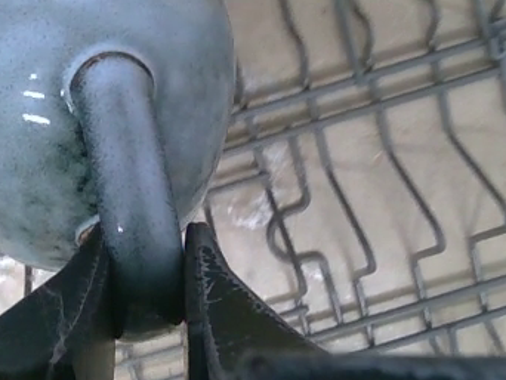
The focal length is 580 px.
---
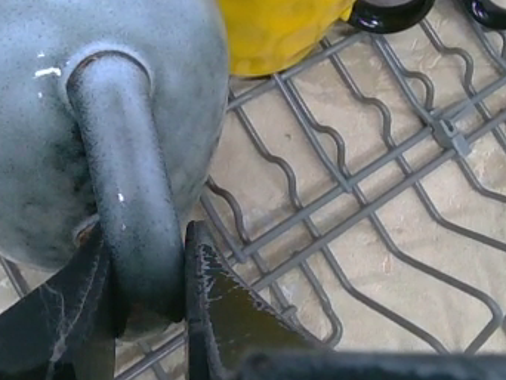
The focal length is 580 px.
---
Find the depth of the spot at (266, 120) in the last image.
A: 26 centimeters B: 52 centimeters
A
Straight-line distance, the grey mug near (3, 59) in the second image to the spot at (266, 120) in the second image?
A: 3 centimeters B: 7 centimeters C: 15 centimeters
C
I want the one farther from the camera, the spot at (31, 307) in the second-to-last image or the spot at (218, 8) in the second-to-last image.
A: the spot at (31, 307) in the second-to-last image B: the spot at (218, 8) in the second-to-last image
B
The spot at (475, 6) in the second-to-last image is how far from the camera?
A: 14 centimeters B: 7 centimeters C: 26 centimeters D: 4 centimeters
C
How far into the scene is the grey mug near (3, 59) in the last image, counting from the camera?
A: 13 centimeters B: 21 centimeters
A
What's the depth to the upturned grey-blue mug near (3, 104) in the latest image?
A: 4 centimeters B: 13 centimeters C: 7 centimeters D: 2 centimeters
B
